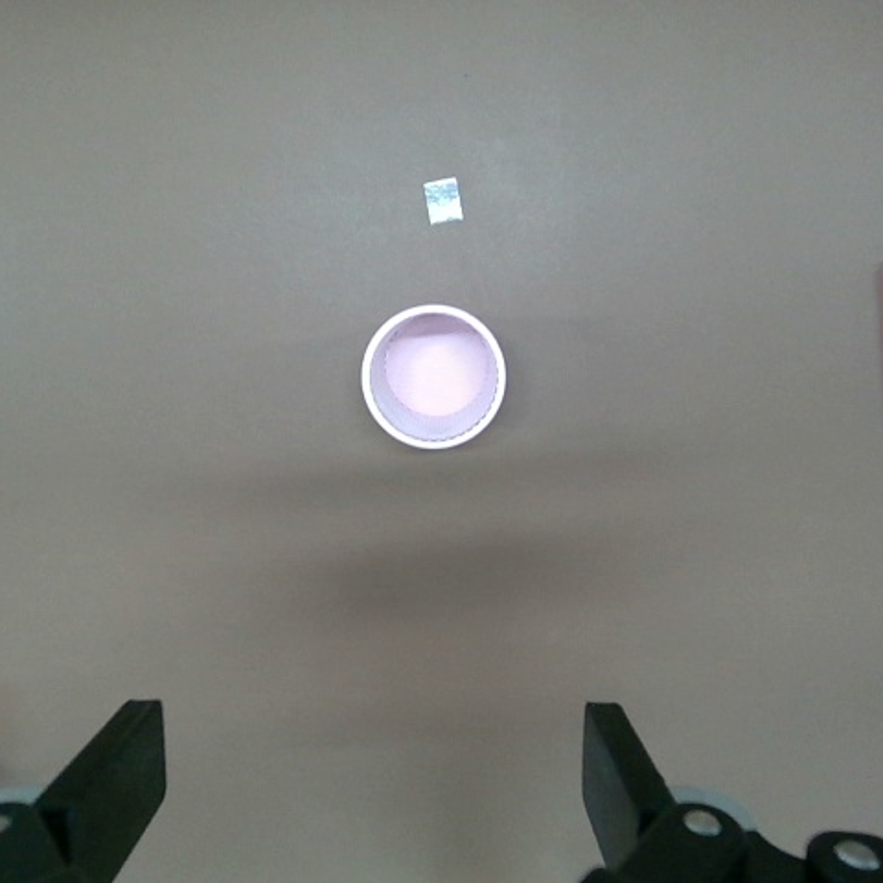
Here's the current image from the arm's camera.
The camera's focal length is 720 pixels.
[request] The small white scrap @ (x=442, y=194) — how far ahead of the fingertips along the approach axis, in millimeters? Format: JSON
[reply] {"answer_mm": 369}
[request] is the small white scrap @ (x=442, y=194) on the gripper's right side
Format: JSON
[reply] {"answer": true}
